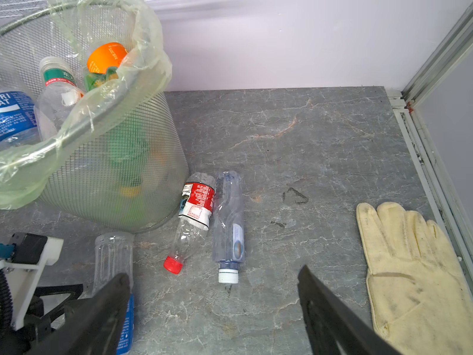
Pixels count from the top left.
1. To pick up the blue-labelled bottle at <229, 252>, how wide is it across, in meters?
about 0.053 meters
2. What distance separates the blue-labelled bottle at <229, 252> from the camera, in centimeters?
about 32.2 centimeters
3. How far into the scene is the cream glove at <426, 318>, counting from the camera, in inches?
about 11.1 inches
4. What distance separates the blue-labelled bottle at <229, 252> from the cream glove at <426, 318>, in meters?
about 0.289 meters
